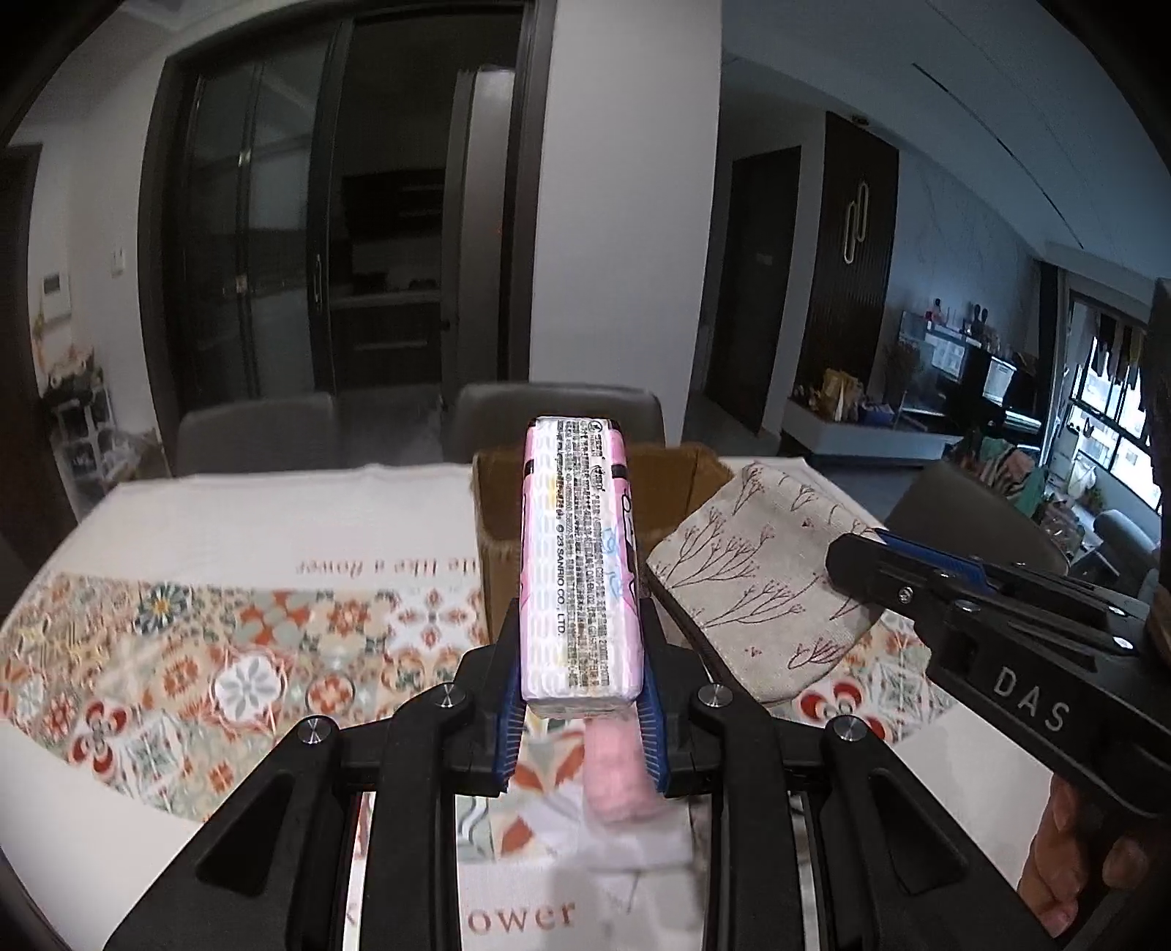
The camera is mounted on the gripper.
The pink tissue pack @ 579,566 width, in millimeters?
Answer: about 24 millimeters
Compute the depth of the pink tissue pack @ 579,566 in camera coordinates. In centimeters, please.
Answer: about 9.1 centimeters
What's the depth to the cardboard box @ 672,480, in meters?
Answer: about 0.465 meters
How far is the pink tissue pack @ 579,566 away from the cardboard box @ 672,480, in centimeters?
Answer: about 38.8 centimeters
